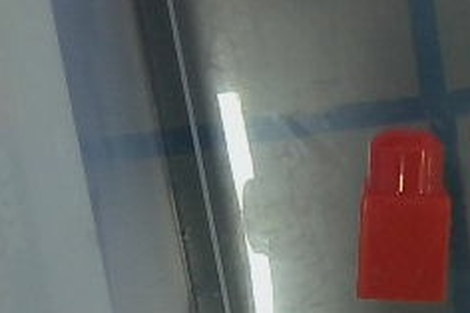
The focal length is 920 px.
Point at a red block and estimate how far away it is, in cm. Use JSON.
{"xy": [405, 240], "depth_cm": 31.8}
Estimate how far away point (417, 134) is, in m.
0.33
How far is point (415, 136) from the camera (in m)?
0.33
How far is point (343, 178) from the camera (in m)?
0.35
